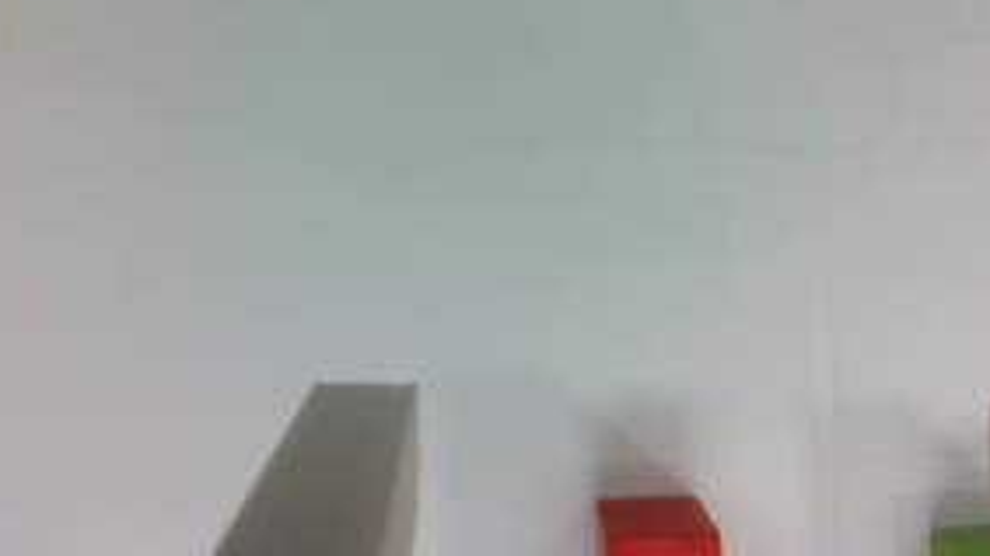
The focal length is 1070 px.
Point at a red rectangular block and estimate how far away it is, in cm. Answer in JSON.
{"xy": [659, 526], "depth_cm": 27.1}
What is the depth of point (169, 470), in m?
0.293
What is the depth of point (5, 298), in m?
0.293
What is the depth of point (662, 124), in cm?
29.2
